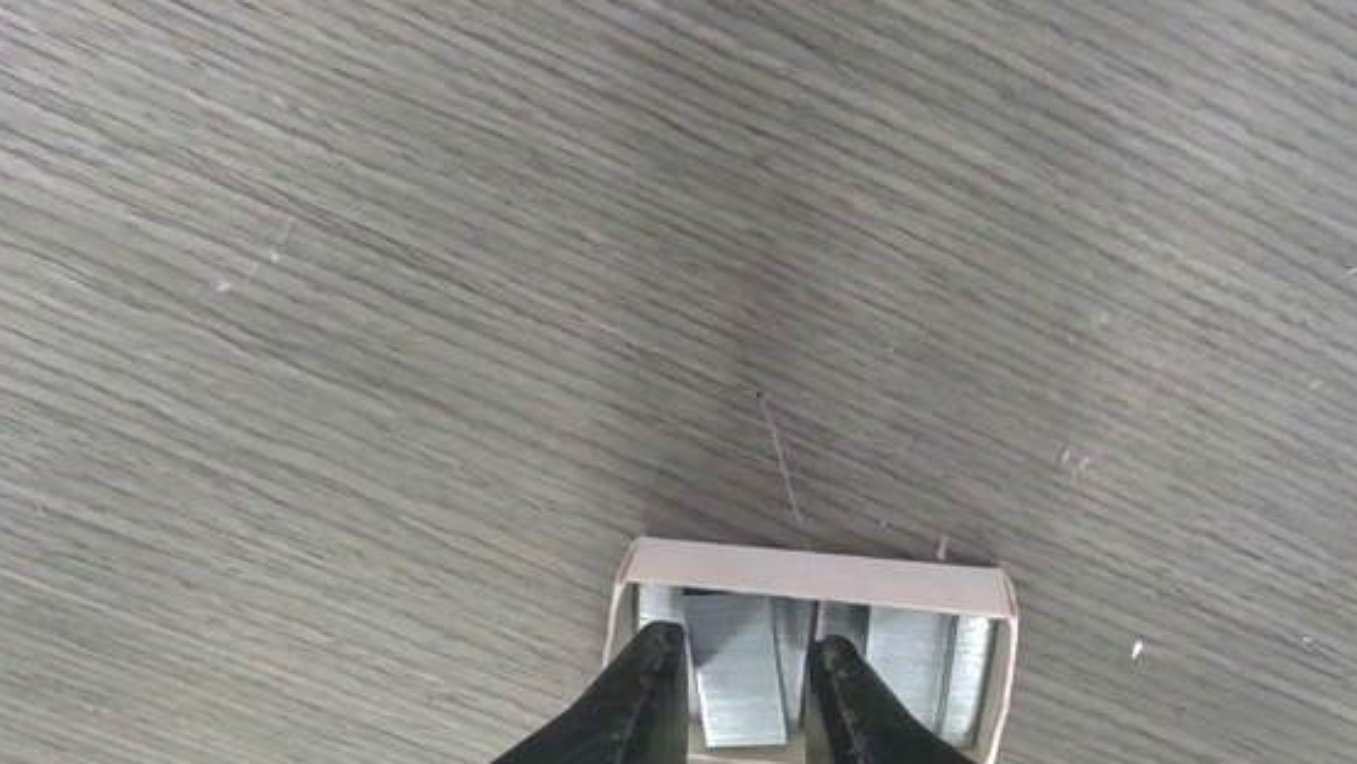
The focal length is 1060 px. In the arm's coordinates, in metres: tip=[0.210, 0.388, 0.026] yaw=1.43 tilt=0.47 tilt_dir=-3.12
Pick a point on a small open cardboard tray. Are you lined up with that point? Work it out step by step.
Small open cardboard tray: pixel (809, 572)
Where the gripper would land: (746, 636)
Error right in the picture ~ 0.009 m
Error up in the picture ~ 0.009 m
Picture right, in the arm's axes = (cos(yaw), sin(yaw)) = (cos(1.43), sin(1.43)) = (0.140, 0.990)
Picture up, in the arm's axes = (-sin(yaw), cos(yaw)) = (-0.990, 0.140)
Move = error right * picture right + error up * picture up = 0.009 * (0.140, 0.990) + 0.009 * (-0.990, 0.140) = (-0.008, 0.010) m
Target = tip + move = (0.210, 0.388) + (-0.008, 0.010) = (0.202, 0.398) m
Length of the move = sqrt((-0.008)**2 + 0.010**2) = 0.013 m
Lined up (within 0.02 m)? 0.013 < 0.02, so yes
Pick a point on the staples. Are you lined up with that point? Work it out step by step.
Staples: pixel (738, 691)
Where the gripper would land: (746, 636)
Error right in the picture ~ -0.002 m
Error up in the picture ~ -0.010 m
Picture right, in the arm's axes = (cos(yaw), sin(yaw)) = (cos(1.43), sin(1.43)) = (0.140, 0.990)
Picture up, in the arm's axes = (-sin(yaw), cos(yaw)) = (-0.990, 0.140)
Move = error right * picture right + error up * picture up = -0.002 * (0.140, 0.990) + (-0.010) * (-0.990, 0.140) = (0.010, -0.003) m
Target = tip + move = (0.210, 0.388) + (0.010, -0.003) = (0.220, 0.385) m
Length of the move = sqrt(0.010**2 + (-0.003)**2) = 0.010 m
Lined up (within 0.02 m)? 0.010 < 0.02, so yes
